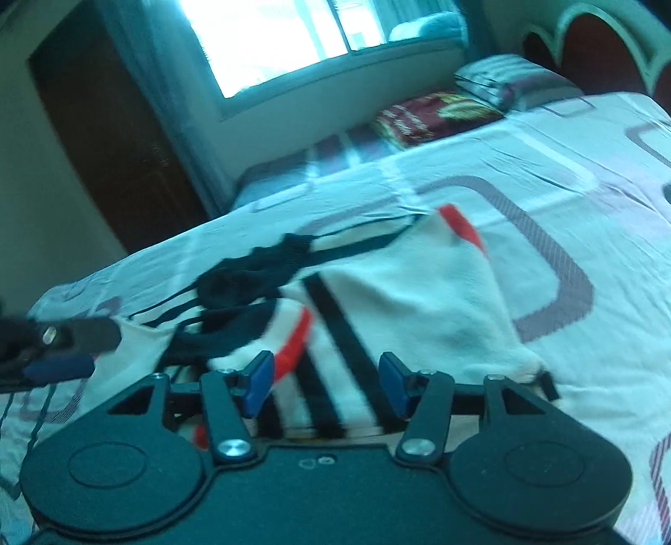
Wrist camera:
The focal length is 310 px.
| the spot at pixel (139, 357) or the spot at pixel (258, 92) in front | spot at pixel (139, 357) |
| the spot at pixel (552, 262) or the spot at pixel (206, 169) in front | spot at pixel (552, 262) |
| the spot at pixel (534, 89) or the spot at pixel (332, 415) in front | spot at pixel (332, 415) |
| direct distance the spot at pixel (139, 357)–the spot at pixel (332, 415) (centimeters) | 23 |
| Euclidean the spot at pixel (168, 130)–the spot at pixel (552, 262) (centimeters) | 194 |
| the spot at pixel (168, 130) depth (from camera) (centimeters) | 150 |
| distance the spot at pixel (534, 89) to the spot at pixel (206, 169) (centimeters) | 179 |
